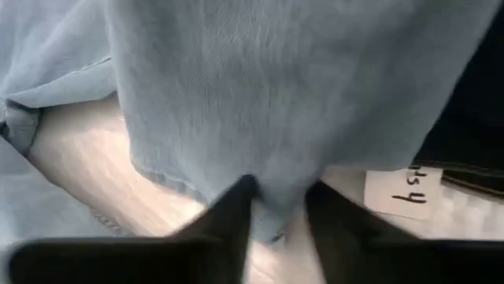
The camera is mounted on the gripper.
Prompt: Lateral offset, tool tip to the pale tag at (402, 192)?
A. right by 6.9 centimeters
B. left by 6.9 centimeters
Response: A

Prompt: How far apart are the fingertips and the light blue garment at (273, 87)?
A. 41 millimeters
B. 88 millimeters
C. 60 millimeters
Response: A

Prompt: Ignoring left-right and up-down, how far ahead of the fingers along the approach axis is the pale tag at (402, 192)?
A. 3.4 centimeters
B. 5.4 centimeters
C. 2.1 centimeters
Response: C

